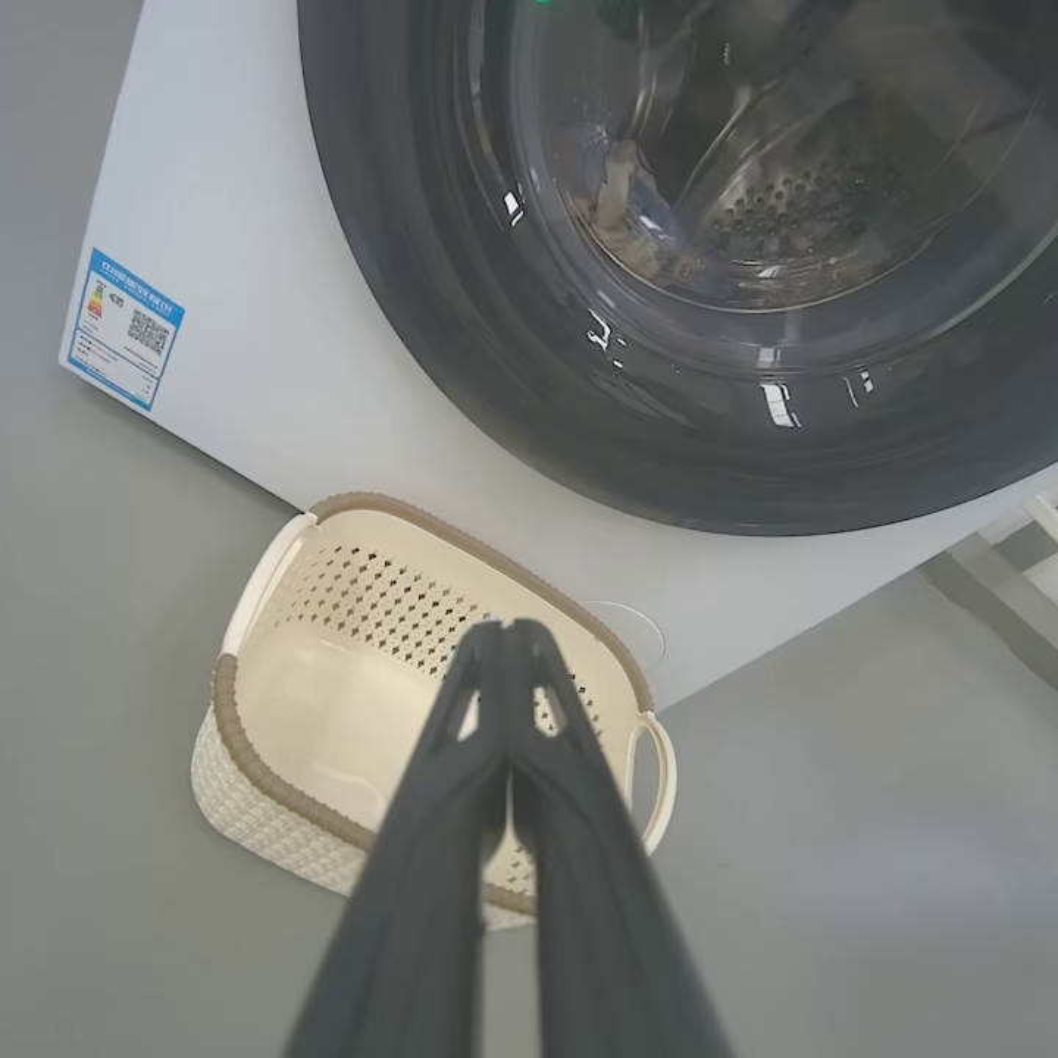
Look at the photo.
What translation vector, in centimetres, points from the camera to the blue label sticker? Axes: x forward, y right, z down.
(46.1, -26.3, -12.4)

